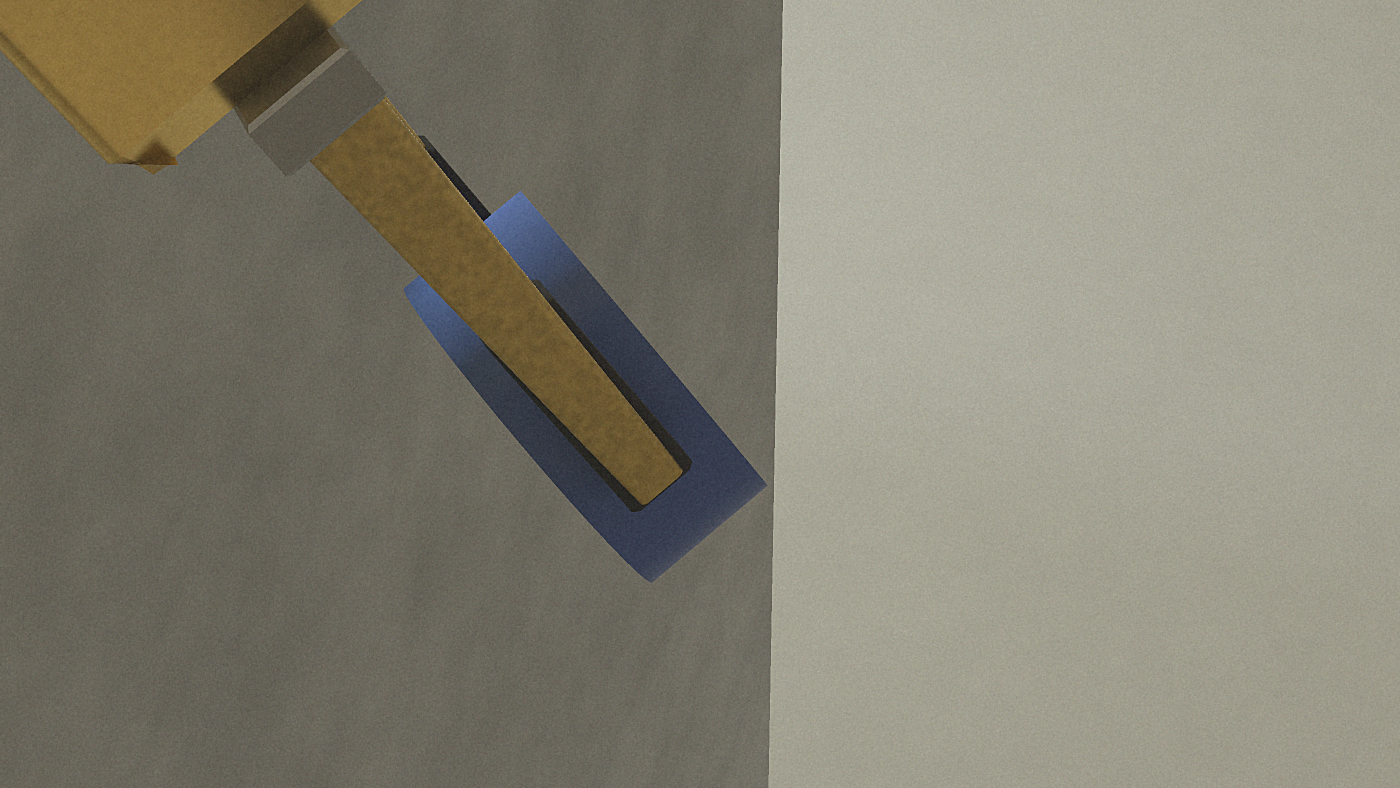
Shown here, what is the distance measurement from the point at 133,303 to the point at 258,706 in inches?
5.78

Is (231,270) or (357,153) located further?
(231,270)

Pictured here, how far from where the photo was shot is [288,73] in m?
0.202

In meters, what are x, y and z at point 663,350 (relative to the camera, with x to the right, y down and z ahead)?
(-0.013, -0.016, 0.844)

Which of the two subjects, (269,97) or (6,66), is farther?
(6,66)

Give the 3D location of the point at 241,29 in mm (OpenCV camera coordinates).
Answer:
(-39, -31, 198)

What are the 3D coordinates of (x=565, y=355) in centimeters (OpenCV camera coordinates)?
(-1.4, -0.4, 25.0)

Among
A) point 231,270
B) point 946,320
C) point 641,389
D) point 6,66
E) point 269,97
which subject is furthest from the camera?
point 946,320

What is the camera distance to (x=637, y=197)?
77.7cm

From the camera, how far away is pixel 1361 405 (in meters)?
1.729

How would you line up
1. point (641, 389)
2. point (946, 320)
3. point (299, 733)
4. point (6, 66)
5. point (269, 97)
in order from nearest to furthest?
point (269, 97), point (641, 389), point (6, 66), point (299, 733), point (946, 320)

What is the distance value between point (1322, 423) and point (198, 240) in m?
1.328

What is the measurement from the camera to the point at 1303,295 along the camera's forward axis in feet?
5.991

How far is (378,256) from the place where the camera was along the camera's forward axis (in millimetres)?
604

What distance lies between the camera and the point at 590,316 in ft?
0.887

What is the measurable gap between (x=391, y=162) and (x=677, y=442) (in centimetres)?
5.9

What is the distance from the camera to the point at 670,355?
85.3 centimetres

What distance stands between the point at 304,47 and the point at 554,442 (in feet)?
0.252

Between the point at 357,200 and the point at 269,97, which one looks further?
the point at 357,200

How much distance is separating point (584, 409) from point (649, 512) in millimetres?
26

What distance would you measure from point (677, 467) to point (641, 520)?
14mm

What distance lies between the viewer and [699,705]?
1015mm

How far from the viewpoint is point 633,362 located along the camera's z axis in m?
0.270
